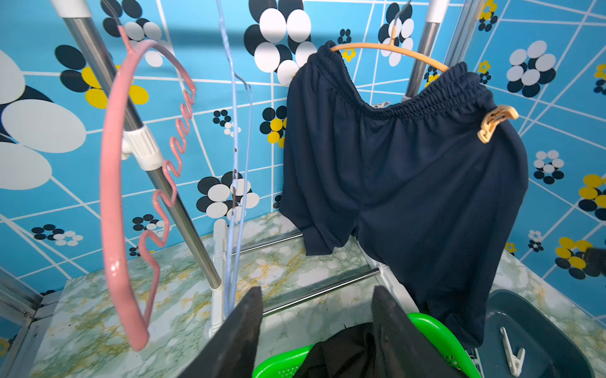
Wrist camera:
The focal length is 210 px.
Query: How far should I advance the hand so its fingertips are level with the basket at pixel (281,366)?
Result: 11.6 cm.
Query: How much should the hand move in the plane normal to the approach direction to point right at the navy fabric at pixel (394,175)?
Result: 13.4 cm to the right, 6.6 cm down.
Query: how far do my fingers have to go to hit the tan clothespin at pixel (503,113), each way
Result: 20.7 cm to the right, 4.2 cm up, 17.2 cm forward.
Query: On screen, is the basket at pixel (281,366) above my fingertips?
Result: No.
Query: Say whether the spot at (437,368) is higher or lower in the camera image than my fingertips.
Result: Lower.
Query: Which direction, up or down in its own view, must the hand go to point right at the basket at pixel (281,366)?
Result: Down.
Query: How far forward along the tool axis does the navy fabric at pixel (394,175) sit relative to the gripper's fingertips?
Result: 25.1 cm.
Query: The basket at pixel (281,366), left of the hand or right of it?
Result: Left.
